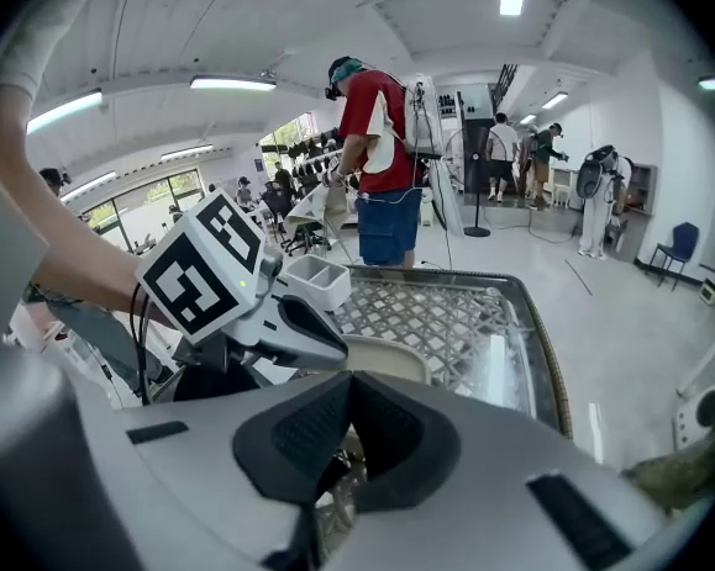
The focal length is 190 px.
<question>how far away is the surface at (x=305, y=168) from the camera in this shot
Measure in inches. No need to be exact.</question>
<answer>120 inches.</answer>
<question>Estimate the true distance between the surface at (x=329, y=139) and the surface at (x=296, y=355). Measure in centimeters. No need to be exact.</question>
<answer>361 centimeters.</answer>
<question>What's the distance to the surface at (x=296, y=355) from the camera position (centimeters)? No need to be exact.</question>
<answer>15 centimeters.</answer>
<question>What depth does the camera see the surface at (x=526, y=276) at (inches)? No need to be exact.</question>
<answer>55 inches.</answer>
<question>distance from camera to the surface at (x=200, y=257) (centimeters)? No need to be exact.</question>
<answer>8 centimeters.</answer>
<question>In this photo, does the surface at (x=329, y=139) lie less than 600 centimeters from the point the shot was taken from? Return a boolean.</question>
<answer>True</answer>
